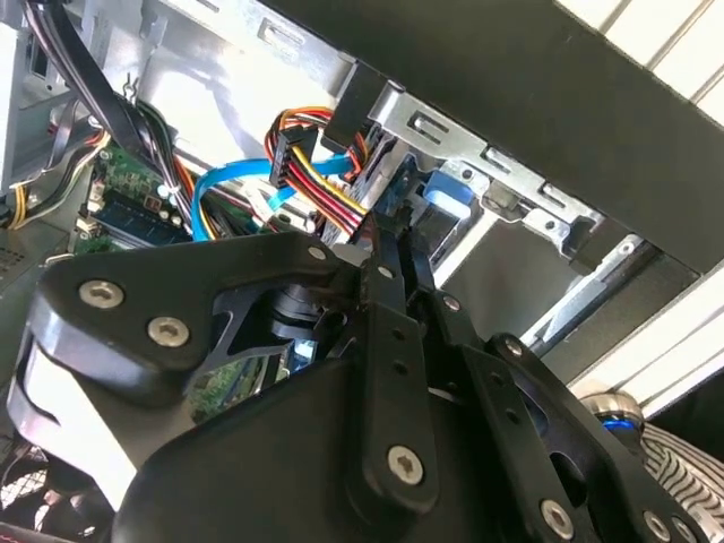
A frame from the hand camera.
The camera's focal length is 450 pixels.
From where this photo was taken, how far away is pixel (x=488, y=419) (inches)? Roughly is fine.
3 inches
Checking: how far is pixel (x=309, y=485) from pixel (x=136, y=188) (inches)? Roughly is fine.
12 inches
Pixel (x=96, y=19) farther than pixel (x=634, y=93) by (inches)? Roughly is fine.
4 inches
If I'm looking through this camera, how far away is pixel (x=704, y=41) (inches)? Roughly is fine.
10 inches
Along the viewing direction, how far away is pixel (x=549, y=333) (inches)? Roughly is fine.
7 inches
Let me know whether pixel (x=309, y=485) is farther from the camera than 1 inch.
yes
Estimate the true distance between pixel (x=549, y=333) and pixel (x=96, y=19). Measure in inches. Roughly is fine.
10 inches
